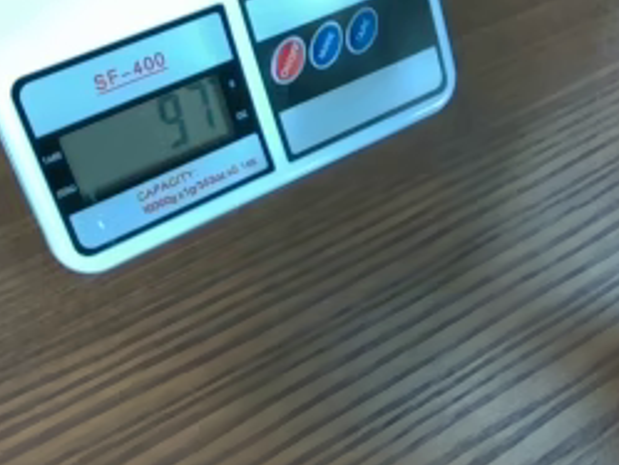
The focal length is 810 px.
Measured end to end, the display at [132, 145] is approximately 50 millimeters.
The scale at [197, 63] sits 244 millimeters from the camera.
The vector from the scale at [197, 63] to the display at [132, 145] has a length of 31 millimeters.
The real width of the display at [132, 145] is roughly 21 millimeters.
